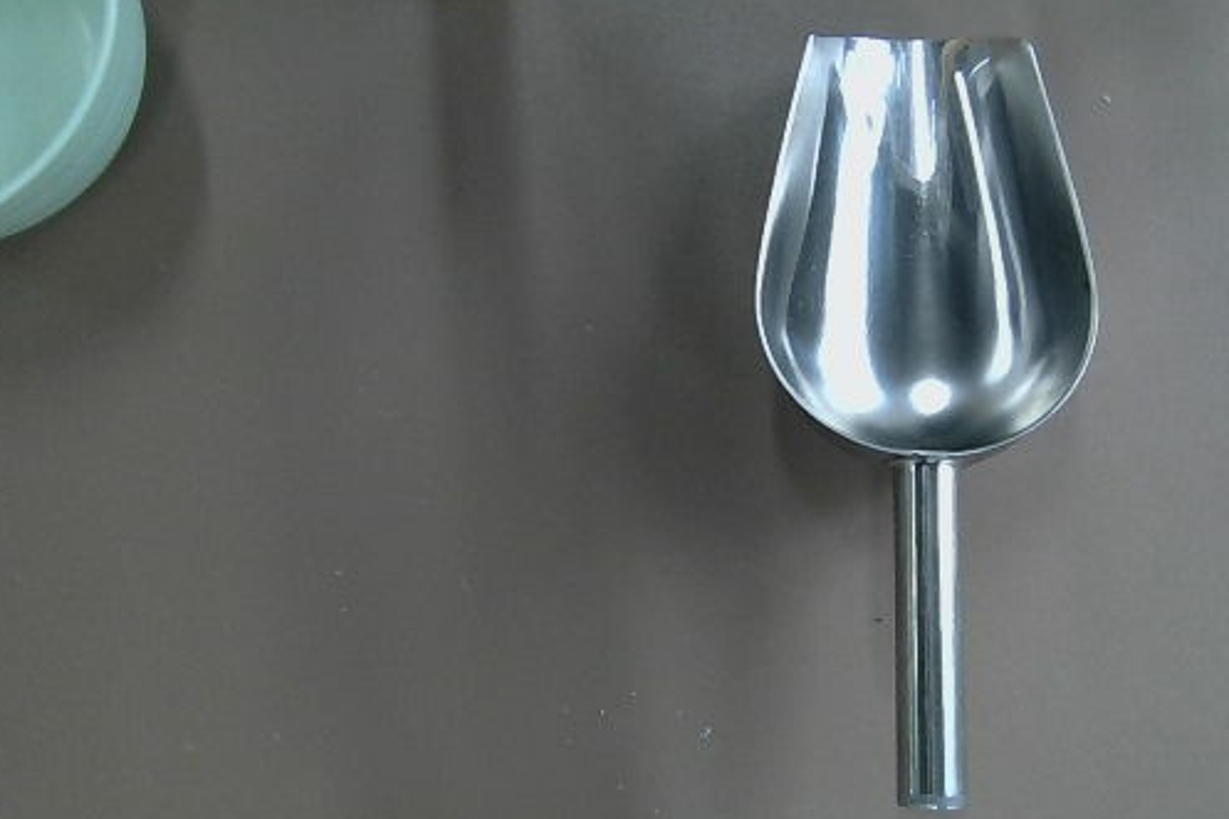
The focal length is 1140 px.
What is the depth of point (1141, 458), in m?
0.36
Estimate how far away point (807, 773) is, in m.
0.36
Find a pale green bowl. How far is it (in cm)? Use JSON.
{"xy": [53, 21], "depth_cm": 36.4}
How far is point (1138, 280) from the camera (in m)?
0.37
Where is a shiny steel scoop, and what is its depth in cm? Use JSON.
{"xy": [928, 280], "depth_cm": 34.4}
